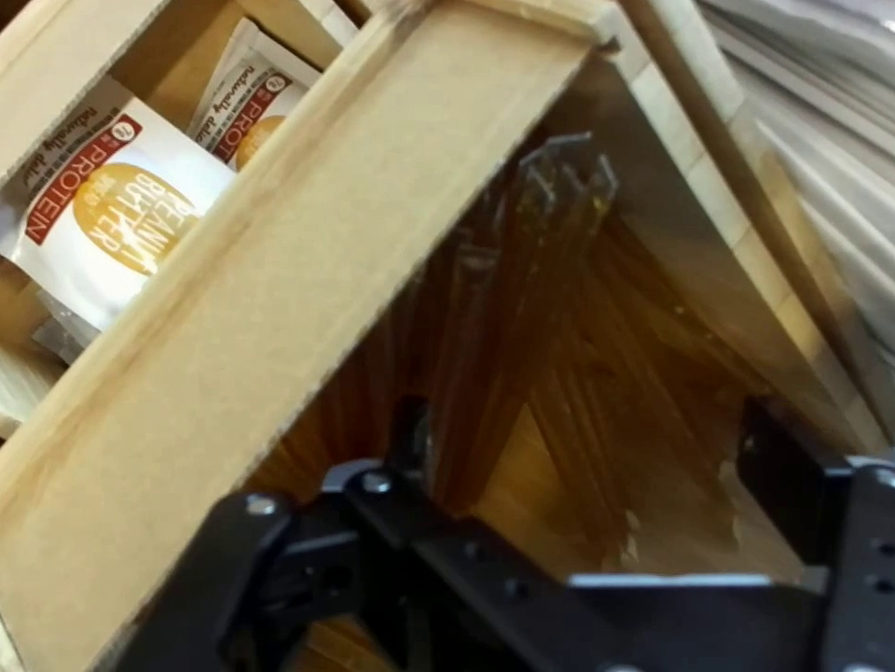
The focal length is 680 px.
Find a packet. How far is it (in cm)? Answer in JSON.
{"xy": [117, 185], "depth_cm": 22.0}
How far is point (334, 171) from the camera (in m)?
0.136
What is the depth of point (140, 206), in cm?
22.2
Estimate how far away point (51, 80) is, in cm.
19.4
